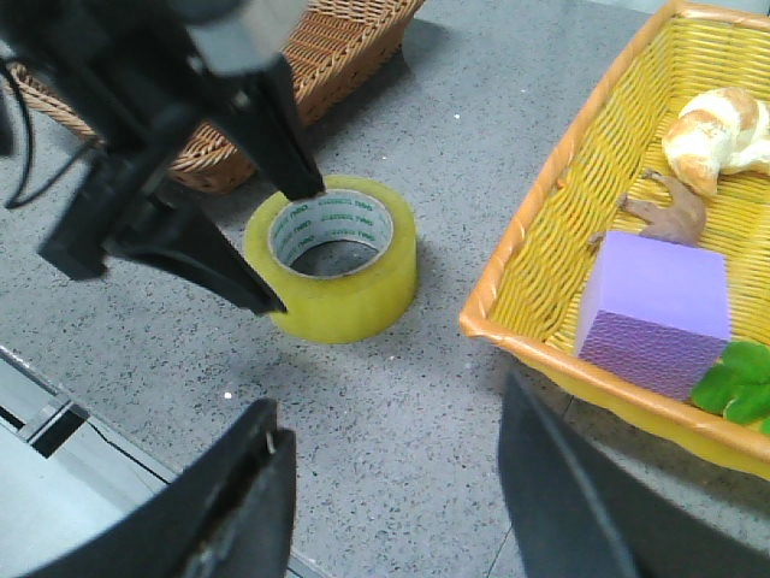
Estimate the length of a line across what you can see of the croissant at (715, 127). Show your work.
Actual size ≈ 6.2 cm
Edge pixels: (701, 93), (733, 172)
Size in pixels = √((733 − 701)² + (172 − 93)²) = 85 px
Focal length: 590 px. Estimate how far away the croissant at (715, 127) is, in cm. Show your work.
Distance from the camera = focal length × actual size / size in pixels = 590 × 6.2 / 85 = 43.0 cm
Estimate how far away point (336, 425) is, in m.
0.34
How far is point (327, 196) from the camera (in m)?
0.41
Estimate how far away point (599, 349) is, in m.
0.31
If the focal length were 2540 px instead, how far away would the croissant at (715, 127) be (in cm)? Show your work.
Distance from the camera = focal length × actual size / size in pixels = 2540 × 6.2 / 85 = 185.3 cm
